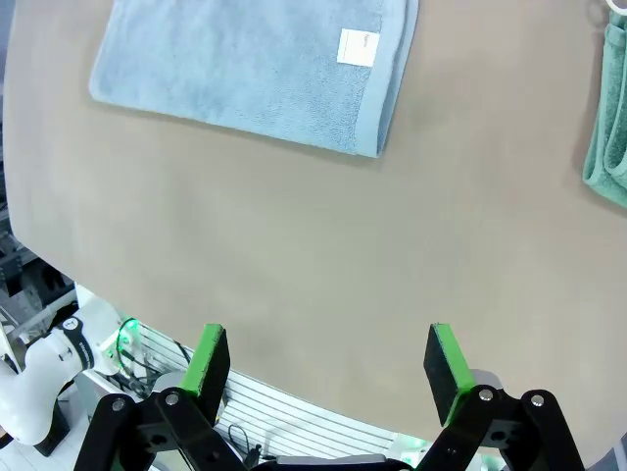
The range from the camera to the point at (322, 438) is 67 cm.
Along the camera's viewing axis, the point at (548, 138) is 25 cm out.
By my estimate, the point at (279, 448) is 73 cm from the camera.
The point at (24, 317) lies at roughly 163 cm from the camera.
The z-distance from the camera to the point at (241, 135) is 34 cm.
